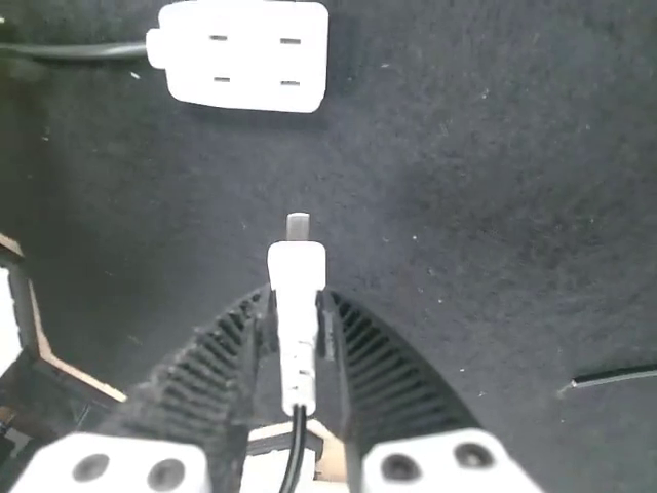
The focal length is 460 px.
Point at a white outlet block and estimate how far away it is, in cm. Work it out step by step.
Location: (241, 67)
Endpoints: (147, 50), (327, 58)
Size in pixels = √((327 − 147)² + (58 − 50)²) = 180 px
Actual size ≈ 5.6 cm
Depth = focal length × actual size / size in pixels = 460 × 5.6 / 180 = 14.3 cm
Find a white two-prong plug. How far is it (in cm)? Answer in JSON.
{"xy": [295, 273], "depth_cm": 12.5}
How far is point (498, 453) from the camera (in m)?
0.077
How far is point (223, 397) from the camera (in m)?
0.090
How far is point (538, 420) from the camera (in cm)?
22.8
